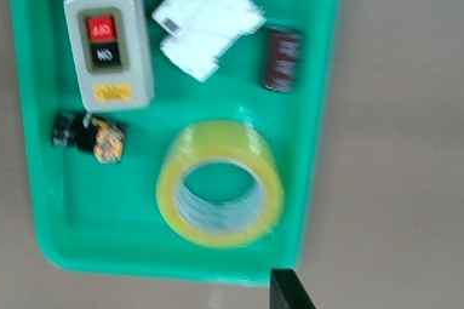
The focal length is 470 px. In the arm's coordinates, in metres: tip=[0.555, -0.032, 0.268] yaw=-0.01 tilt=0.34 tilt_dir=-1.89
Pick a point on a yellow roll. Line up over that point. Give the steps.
Yellow roll: pixel (223, 224)
Going straight down, the gripper lands at: (182, 58)
Gap right in the image ≈ 0.039 m
Gap up in the image ≈ -0.165 m
Image right, in the arm's axes = (cos(yaw), sin(yaw)) = (cos(-0.01), sin(-0.01)) = (1.000, -0.010)
Image up, in the arm's axes = (-sin(yaw), cos(yaw)) = (0.010, 1.000)
Move = gap right × image right + gap up × image up = 0.039 × (1.000, -0.010) + (-0.165) × (0.010, 1.000) = (0.037, -0.165) m
Goal = tip + move = (0.555, -0.032) + (0.037, -0.165) = (0.592, -0.197) m
Length of the move = √(0.037² + (-0.165)²) = 0.169 m
Already lined up (within 0.02 m)? 0.169 ≥ 0.02, so no
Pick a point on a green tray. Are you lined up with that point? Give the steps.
Green tray: pixel (96, 215)
Going straight down, the gripper lands at: (182, 58)
Gap right in the image ≈ -0.094 m
Gap up in the image ≈ -0.186 m
Image right, in the arm's axes = (cos(yaw), sin(yaw)) = (cos(-0.01), sin(-0.01)) = (1.000, -0.010)
Image up, in the arm's axes = (-sin(yaw), cos(yaw)) = (0.010, 1.000)
Move = gap right × image right + gap up × image up = -0.094 × (1.000, -0.010) + (-0.186) × (0.010, 1.000) = (-0.096, -0.185) m
Goal = tip + move = (0.555, -0.032) + (-0.096, -0.185) = (0.459, -0.217) m
Length of the move = √((-0.096)² + (-0.185)²) = 0.208 m
Lined up (within 0.02 m)? 0.208 ≥ 0.02, so no
